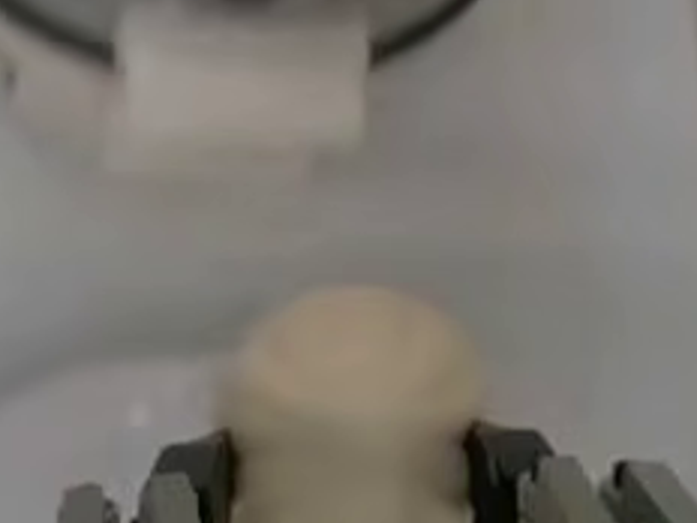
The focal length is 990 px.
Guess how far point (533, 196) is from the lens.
around 57.6 cm
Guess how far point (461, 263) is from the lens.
around 55.5 cm
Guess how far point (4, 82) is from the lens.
around 49.3 cm
